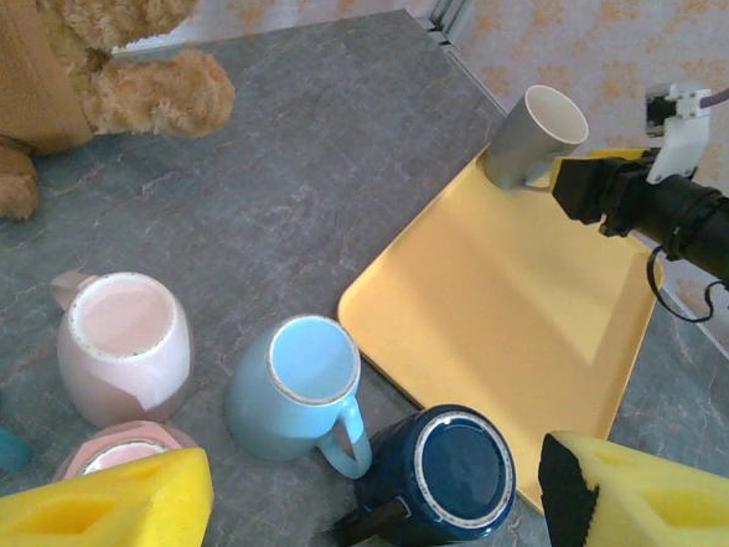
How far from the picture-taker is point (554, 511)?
0.282ft

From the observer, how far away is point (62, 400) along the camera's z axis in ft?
1.056

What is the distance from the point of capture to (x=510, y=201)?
57.7 cm

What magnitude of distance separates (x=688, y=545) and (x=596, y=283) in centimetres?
55.8

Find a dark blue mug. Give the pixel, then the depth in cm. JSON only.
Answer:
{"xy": [455, 469], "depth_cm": 30.5}

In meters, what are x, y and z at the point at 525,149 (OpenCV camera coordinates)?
(0.173, -0.133, 0.524)

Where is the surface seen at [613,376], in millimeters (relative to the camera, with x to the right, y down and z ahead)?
(257, 107, 499)

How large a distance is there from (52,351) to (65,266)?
0.068 meters

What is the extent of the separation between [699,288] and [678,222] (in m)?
0.340

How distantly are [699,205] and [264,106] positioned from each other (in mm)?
414

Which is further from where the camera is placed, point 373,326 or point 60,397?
point 373,326

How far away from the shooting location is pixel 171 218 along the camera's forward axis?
41.5cm

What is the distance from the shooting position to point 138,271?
0.383 m

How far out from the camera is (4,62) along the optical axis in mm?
333

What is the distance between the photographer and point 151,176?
0.428 metres

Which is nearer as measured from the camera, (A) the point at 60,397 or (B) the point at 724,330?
(A) the point at 60,397

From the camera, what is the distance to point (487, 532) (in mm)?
293

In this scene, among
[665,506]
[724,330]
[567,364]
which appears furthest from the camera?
[724,330]
